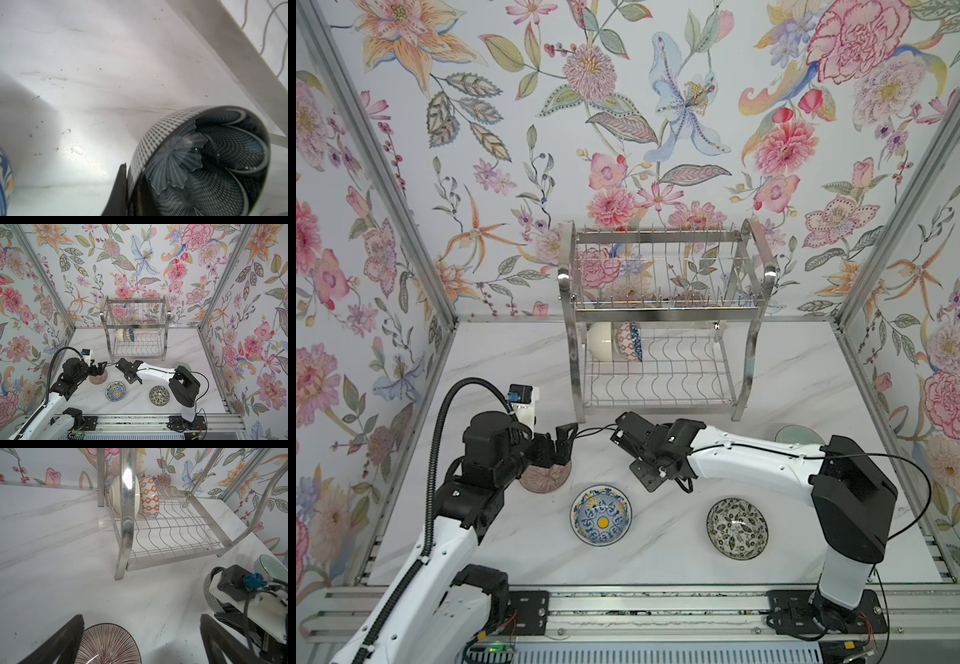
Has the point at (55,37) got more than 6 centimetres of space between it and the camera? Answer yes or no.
Yes.
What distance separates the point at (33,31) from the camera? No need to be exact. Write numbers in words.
Eleven centimetres.
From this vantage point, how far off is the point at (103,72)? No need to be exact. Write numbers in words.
Thirteen centimetres.
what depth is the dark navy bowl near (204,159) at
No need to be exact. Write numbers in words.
Thirteen centimetres.
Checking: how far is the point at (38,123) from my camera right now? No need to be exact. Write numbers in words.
Twelve centimetres.
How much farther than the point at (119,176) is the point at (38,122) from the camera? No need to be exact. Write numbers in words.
Four centimetres.
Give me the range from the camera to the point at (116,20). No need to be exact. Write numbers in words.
Thirteen centimetres.
